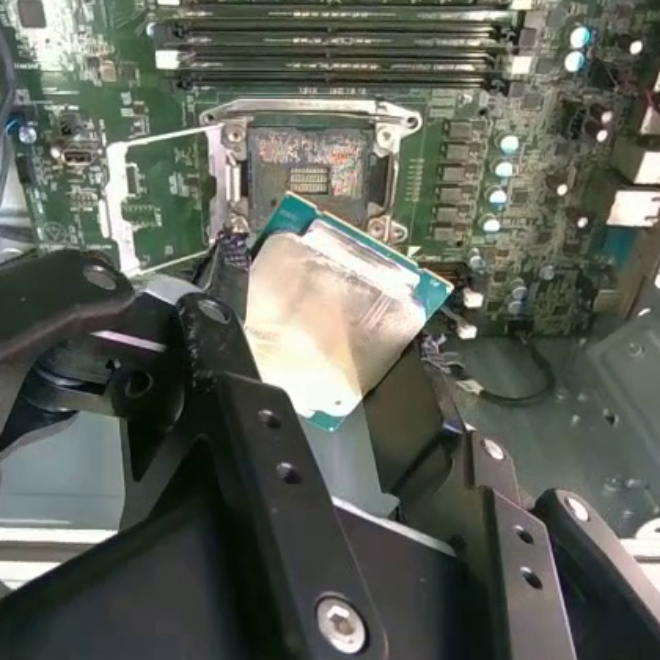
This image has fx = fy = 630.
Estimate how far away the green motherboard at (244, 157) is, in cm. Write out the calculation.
Actual span ≈ 28.3 cm
Endpoints: (18, 157), (608, 157)
Span in pixels = 608 − 18 = 590 px
Depth = focal length × actual span / span in pixels = 630 × 28.3 / 590 = 30.2 cm
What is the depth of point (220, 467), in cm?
8.1
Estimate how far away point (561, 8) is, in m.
0.258
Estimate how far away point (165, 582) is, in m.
0.065
